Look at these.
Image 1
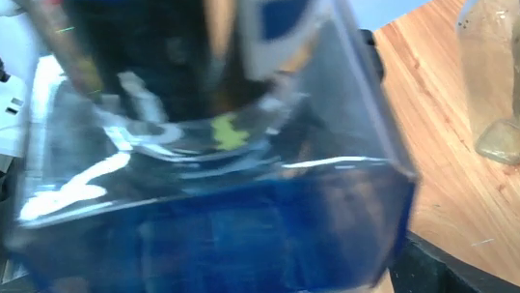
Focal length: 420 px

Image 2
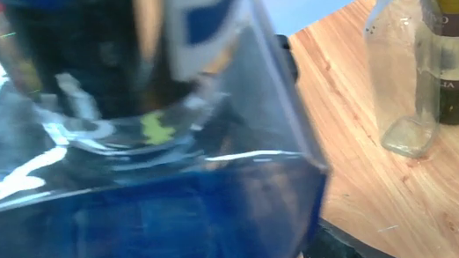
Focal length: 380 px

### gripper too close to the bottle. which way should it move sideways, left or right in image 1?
left

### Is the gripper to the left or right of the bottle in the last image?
left

